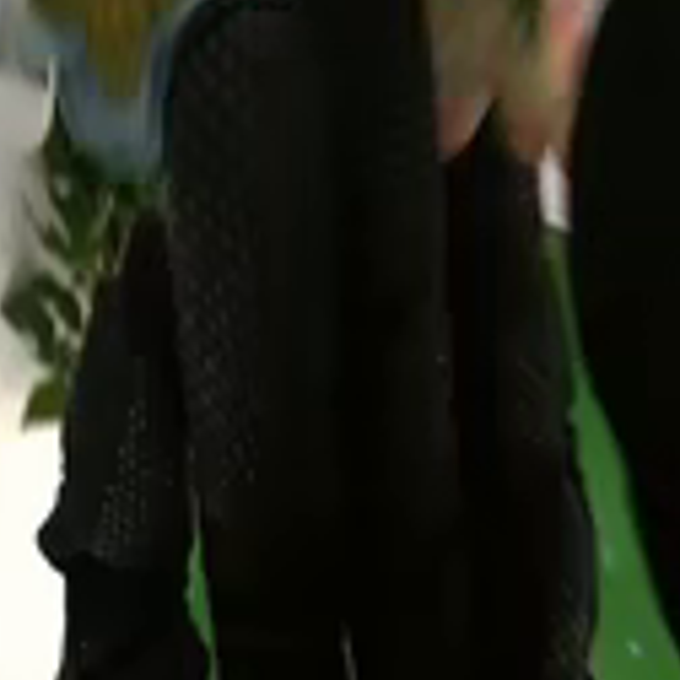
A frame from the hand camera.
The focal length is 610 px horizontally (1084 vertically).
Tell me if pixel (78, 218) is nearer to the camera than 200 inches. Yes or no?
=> yes
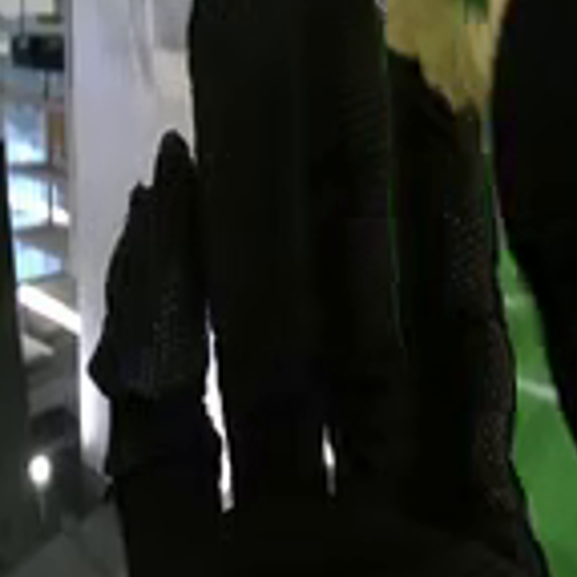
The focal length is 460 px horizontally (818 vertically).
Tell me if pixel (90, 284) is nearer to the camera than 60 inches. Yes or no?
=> no
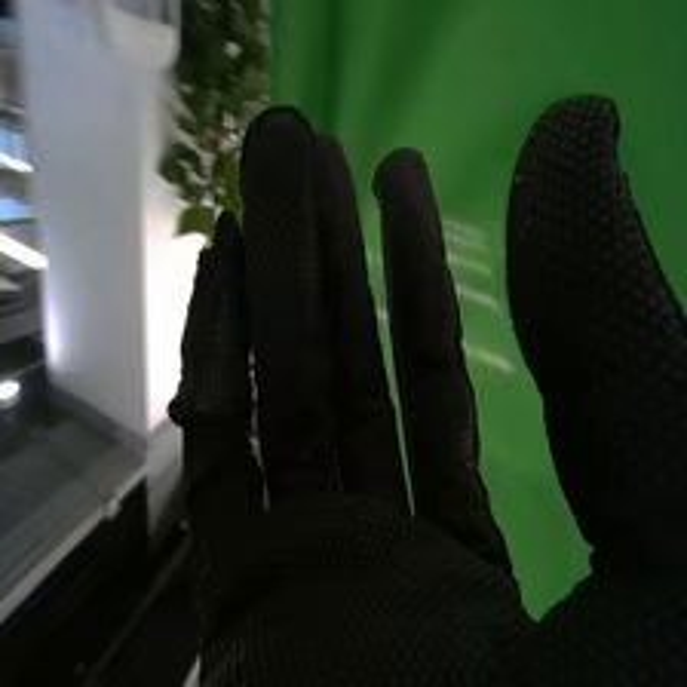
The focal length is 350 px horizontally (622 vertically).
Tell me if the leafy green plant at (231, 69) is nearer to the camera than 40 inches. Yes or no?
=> no
